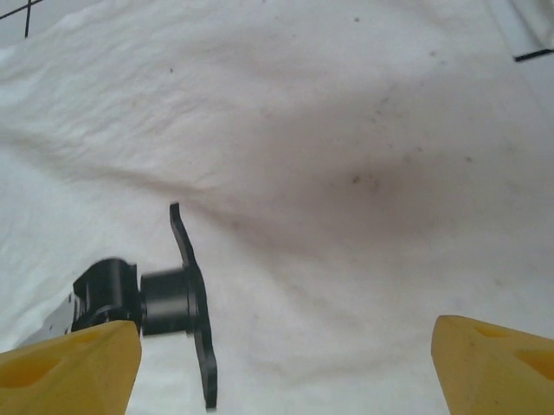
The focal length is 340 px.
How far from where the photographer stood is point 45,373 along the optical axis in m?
0.066

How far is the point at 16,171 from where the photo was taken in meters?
0.280

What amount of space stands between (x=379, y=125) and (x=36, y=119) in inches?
11.03

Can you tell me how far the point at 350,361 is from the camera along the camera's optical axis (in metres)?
0.171

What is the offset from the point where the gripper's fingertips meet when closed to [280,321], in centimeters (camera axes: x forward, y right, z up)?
(9.3, 0.0, -2.5)

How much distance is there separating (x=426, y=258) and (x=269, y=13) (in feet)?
0.635

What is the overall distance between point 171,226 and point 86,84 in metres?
0.157

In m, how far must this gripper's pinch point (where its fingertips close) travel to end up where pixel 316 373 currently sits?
0.096

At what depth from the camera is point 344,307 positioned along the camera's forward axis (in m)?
0.177

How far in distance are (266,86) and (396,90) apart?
0.082 meters

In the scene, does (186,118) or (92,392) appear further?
(186,118)

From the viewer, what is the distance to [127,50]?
0.274 meters

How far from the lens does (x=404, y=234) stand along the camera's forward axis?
17.7cm

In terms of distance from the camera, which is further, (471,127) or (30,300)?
(30,300)

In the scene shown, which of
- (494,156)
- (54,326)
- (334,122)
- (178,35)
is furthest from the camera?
(178,35)

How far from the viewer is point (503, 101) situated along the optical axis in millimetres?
178

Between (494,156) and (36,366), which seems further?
(494,156)

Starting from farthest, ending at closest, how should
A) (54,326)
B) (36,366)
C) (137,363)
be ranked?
(54,326) → (137,363) → (36,366)

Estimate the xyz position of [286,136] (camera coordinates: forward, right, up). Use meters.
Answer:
(0.212, 0.006, 0.046)

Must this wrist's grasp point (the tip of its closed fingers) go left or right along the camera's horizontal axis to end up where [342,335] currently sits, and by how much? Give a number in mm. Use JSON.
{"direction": "right", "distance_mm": 32}

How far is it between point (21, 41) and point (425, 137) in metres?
0.370

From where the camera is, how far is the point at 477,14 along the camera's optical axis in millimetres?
193

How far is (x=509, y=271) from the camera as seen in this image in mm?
159

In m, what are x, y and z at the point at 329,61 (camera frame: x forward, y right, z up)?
(0.215, 0.033, 0.094)

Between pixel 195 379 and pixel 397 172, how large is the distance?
0.161 metres

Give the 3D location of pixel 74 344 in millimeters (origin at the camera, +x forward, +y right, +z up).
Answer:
(76, -45, -30)

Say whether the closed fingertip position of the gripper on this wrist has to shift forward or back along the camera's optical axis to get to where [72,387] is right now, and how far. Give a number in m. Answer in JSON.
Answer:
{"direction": "back", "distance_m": 0.027}
